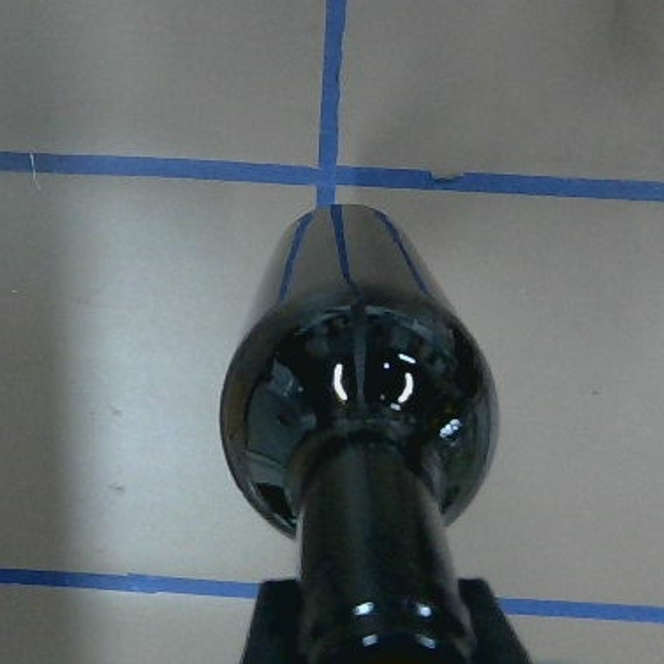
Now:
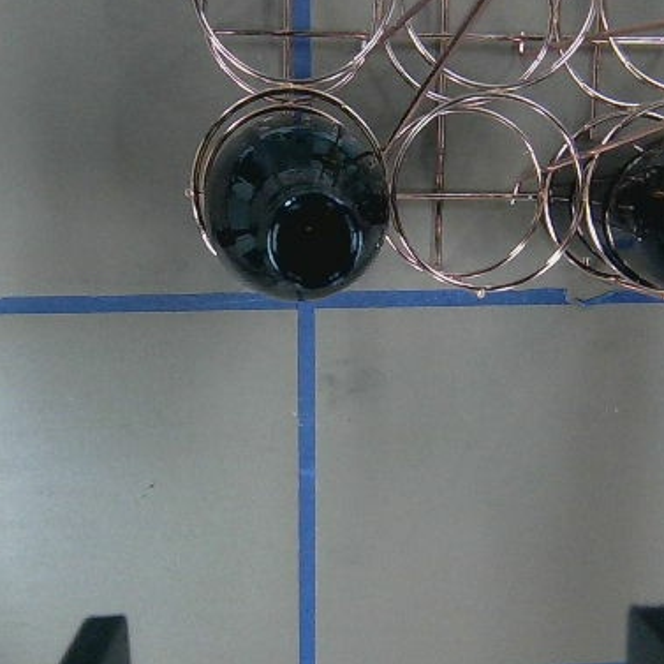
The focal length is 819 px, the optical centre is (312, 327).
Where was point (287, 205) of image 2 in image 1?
moved
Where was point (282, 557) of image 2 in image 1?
out of view
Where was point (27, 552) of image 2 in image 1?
hidden
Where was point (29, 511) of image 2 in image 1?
hidden
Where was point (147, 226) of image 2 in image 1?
[635, 102]
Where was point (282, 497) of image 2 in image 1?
out of view
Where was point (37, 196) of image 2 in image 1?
[519, 61]
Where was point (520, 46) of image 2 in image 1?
out of view
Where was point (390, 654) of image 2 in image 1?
out of view
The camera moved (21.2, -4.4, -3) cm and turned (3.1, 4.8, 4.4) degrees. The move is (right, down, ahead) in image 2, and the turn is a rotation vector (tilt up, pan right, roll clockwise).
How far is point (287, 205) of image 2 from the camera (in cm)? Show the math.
Same point in image 1: it moved, so can't triangulate
Estimated depth ≈ 21.1 cm
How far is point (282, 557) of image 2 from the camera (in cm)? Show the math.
Same point in image 1: out of view, so can't triangulate
Estimated depth ≈ 49.2 cm
